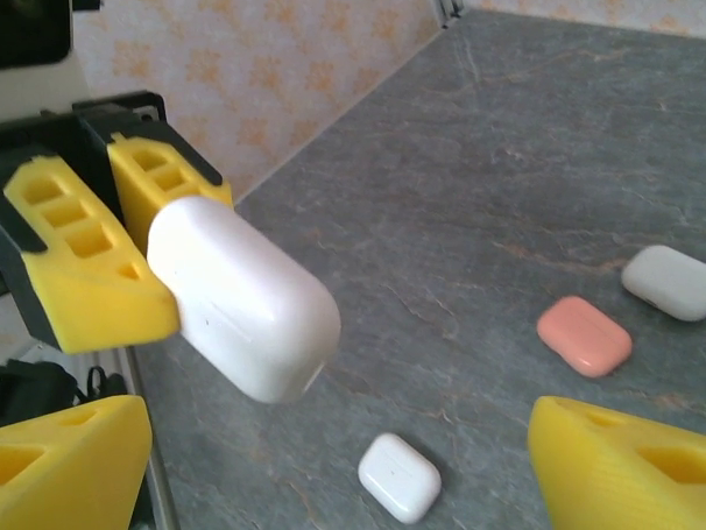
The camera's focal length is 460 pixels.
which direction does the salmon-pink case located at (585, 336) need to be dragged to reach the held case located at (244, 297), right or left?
left
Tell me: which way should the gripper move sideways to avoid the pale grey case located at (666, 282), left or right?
left
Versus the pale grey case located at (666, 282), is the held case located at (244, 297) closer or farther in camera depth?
closer
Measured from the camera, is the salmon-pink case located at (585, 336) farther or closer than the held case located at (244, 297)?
farther
